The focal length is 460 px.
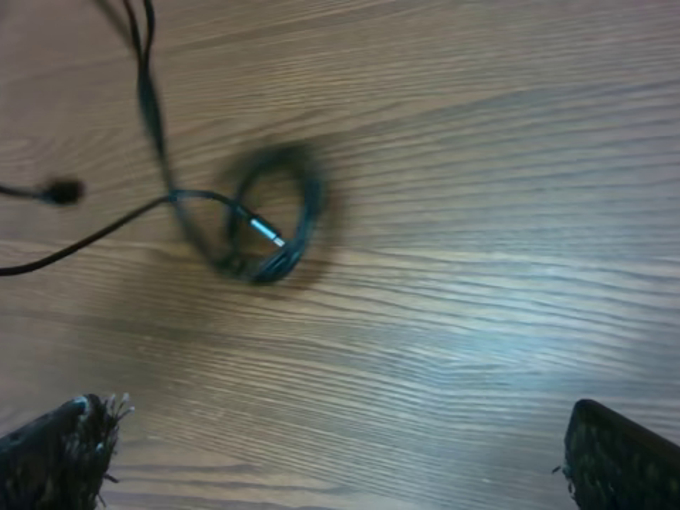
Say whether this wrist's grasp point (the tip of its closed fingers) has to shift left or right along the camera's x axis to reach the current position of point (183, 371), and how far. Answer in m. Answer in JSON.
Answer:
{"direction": "left", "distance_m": 0.128}

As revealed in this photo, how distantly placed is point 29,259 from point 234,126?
266mm

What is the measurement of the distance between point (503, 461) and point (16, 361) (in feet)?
1.478

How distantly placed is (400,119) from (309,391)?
21.6 cm

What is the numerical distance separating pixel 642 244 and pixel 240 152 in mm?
314

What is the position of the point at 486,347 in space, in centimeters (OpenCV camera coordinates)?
(9.4, 5.9, 29.3)

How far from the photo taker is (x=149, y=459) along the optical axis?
367mm

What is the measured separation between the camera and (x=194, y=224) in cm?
40.6

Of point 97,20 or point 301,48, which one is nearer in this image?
point 301,48

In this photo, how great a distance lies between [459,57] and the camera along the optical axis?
350 mm

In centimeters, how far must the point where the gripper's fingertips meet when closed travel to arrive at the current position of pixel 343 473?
24.0

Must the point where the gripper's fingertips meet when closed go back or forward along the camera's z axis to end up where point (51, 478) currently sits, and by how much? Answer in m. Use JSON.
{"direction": "back", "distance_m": 0.017}

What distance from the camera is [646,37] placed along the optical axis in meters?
0.301

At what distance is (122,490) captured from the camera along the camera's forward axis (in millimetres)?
368

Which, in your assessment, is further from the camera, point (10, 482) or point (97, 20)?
point (97, 20)

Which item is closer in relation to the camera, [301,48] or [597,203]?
[597,203]

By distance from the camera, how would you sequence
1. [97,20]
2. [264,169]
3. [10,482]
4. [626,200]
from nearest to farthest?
[10,482] < [626,200] < [264,169] < [97,20]

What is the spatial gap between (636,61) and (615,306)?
16.6 cm

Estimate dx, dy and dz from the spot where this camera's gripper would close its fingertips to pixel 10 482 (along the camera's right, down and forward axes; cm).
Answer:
(-5.0, 0.0, -2.6)

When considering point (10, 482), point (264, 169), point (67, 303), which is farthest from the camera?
point (67, 303)

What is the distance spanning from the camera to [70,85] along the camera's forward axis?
52.7 centimetres

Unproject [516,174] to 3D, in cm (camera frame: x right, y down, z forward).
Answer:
(12.1, -5.5, 31.1)

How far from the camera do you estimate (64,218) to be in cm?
47.3

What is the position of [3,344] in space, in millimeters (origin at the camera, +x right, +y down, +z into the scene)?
(-338, 90, 462)

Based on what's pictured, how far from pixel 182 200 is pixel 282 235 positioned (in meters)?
0.114

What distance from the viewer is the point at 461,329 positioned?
11.85 inches

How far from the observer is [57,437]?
79mm
